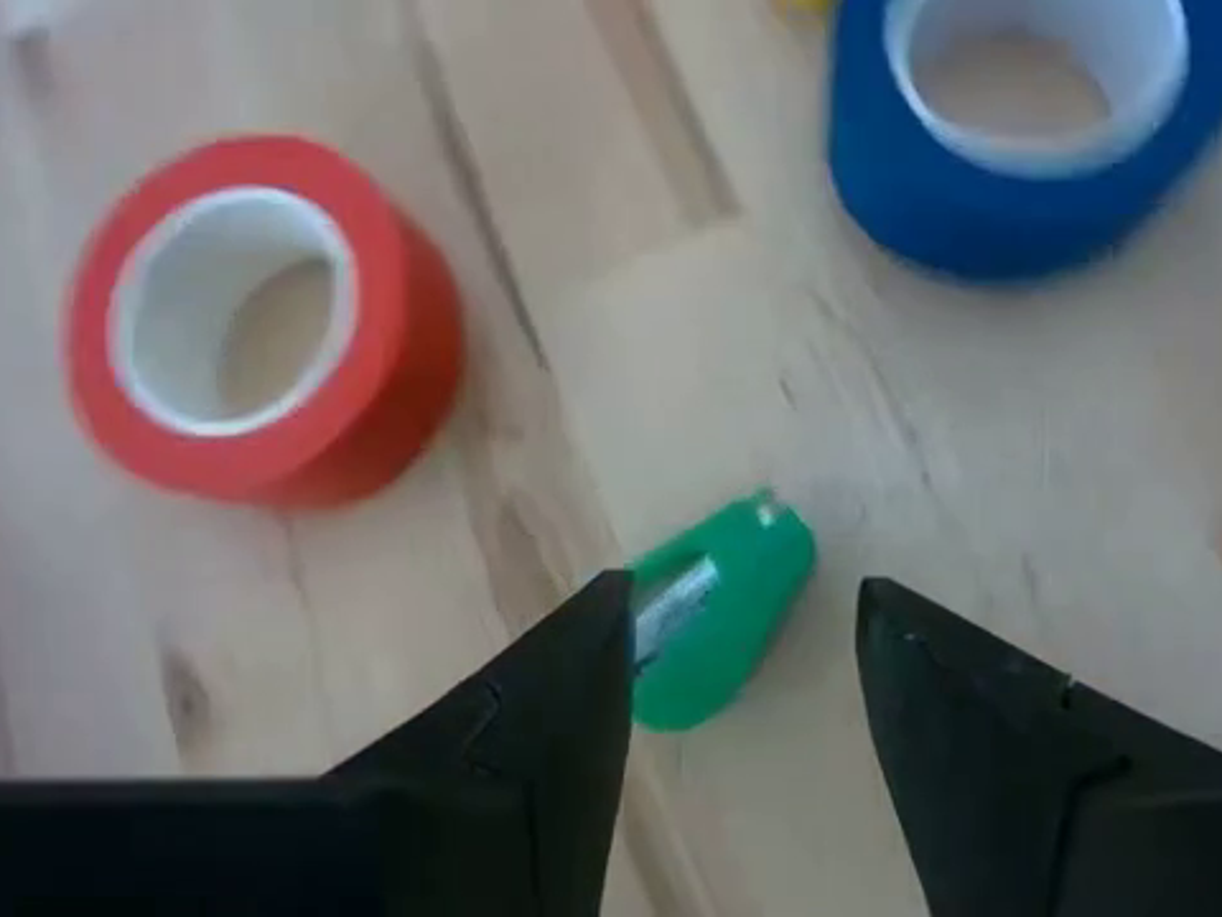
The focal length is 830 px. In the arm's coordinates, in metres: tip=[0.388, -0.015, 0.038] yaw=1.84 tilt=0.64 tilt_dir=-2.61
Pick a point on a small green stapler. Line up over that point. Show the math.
Small green stapler: pixel (716, 612)
Spot straight below the gripper: (754, 617)
Gap right in the picture ≈ -0.005 m
Gap up in the picture ≈ 0.000 m
Picture right, in the arm's axes = (cos(yaw), sin(yaw)) = (cos(1.84), sin(1.84)) = (-0.266, 0.964)
Picture up, in the arm's axes = (-sin(yaw), cos(yaw)) = (-0.964, -0.266)
Move = gap right * picture right + gap up * picture up = -0.005 * (-0.266, 0.964) + 0.000 * (-0.964, -0.266) = (0.001, -0.005) m
Goal = tip + move = (0.388, -0.015) + (0.001, -0.005) = (0.389, -0.020) m
Length of the move = sqrt(0.001^2 + (-0.005)^2) = 0.005 m
Already lined up (within 0.02 m)? 0.005 < 0.02, so yes
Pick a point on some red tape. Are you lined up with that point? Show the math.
Red tape: pixel (258, 319)
Spot straight below the gripper: (754, 617)
Gap right in the picture ≈ -0.097 m
Gap up in the picture ≈ 0.060 m
Picture right, in the arm's axes = (cos(yaw), sin(yaw)) = (cos(1.84), sin(1.84)) = (-0.266, 0.964)
Picture up, in the arm's axes = (-sin(yaw), cos(yaw)) = (-0.964, -0.266)
Move = gap right * picture right + gap up * picture up = -0.097 * (-0.266, 0.964) + 0.060 * (-0.964, -0.266) = (-0.032, -0.109) m
Goal = tip + move = (0.388, -0.015) + (-0.032, -0.109) = (0.356, -0.124) m
Length of the move = sqrt((-0.032)^2 + (-0.109)^2) = 0.114 m
Lined up (within 0.02 m)? 0.114 >= 0.02, so no
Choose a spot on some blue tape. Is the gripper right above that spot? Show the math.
Blue tape: pixel (1034, 115)
Spot straight below the gripper: (754, 617)
Gap right in the picture ≈ 0.051 m
Gap up in the picture ≈ 0.088 m
Picture right, in the arm's axes = (cos(yaw), sin(yaw)) = (cos(1.84), sin(1.84)) = (-0.266, 0.964)
Picture up, in the arm's axes = (-sin(yaw), cos(yaw)) = (-0.964, -0.266)
Move = gap right * picture right + gap up * picture up = 0.051 * (-0.266, 0.964) + 0.088 * (-0.964, -0.266) = (-0.098, 0.026) m
Goal = tip + move = (0.388, -0.015) + (-0.098, 0.026) = (0.290, 0.011) m
Length of the move = sqrt((-0.098)^2 + 0.026^2) = 0.101 m
Lined up (within 0.02 m)? 0.101 >= 0.02, so no
